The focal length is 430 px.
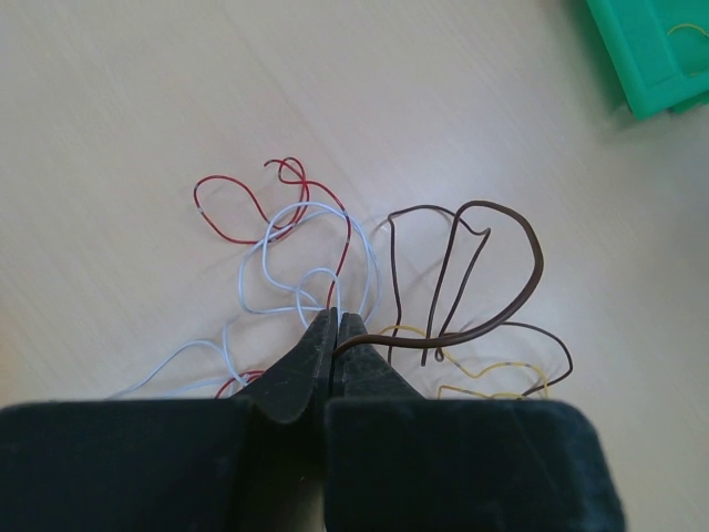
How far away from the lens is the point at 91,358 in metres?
0.223

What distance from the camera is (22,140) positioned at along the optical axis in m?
0.230

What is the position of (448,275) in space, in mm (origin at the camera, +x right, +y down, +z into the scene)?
(54, 2, 259)

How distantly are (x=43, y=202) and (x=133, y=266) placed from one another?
58 millimetres

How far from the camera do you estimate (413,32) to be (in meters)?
0.275

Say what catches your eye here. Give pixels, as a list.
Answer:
- red cable [257, 204]
- brown cable [538, 262]
- white cable [265, 262]
- yellow cable [475, 376]

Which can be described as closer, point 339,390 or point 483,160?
point 339,390

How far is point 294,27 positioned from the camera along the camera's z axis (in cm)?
26.3

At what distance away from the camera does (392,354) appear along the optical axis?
249 millimetres

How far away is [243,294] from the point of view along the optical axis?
239mm

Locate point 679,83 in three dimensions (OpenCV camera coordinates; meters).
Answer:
(0.186, -0.109, 0.248)

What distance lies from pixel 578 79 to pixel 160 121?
27.0cm

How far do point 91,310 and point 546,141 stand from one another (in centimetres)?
28.9

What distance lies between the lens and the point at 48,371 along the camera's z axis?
21.9 cm

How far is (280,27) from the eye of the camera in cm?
26.2

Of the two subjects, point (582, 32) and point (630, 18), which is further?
point (582, 32)

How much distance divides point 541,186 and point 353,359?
22.6 centimetres
